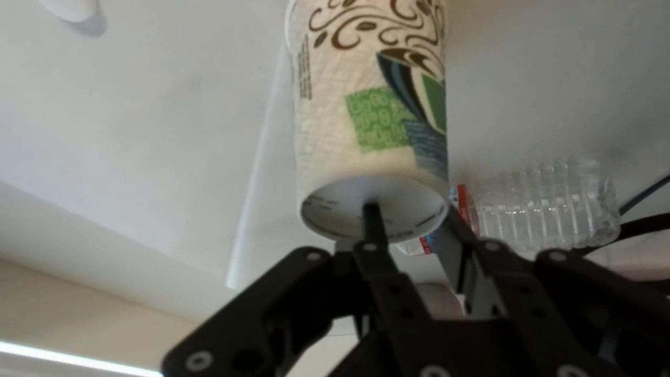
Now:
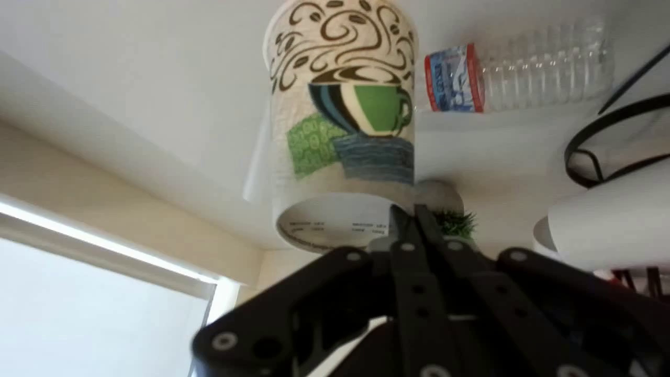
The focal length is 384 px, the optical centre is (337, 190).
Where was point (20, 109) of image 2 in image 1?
out of view
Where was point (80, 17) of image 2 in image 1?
[39, 164]
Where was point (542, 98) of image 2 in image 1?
[544, 245]
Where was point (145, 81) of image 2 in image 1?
[114, 212]
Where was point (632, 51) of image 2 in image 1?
[627, 182]
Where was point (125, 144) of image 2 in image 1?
[95, 262]
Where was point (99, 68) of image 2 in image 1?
[63, 203]
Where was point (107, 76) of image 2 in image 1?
[72, 208]
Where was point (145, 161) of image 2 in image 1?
[117, 274]
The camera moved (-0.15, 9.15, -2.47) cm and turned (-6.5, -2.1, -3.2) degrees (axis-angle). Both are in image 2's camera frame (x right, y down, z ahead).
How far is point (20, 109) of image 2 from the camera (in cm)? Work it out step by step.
Same point in image 1: out of view, so can't triangulate
Depth ≈ 54.2 cm
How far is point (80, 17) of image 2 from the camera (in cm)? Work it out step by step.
Same point in image 1: (39, 164)
Lens distortion: small
With the camera's turn undone = (39, 164) rotated by (6.5, 2.1, 3.2) degrees = (59, 105)
Disparity in y = 105 - 17 = 88 px
Pixels from centre = 105 - 190 = -85 px
Depth = (focal length * move down - pixels from centre * move ahead) / disparity = (384 * 9.15 - (-85) * (-2.47)) / 88 = (3513.6 - 209.95) / 88 = 3303.65 / 88 = 37.5 cm
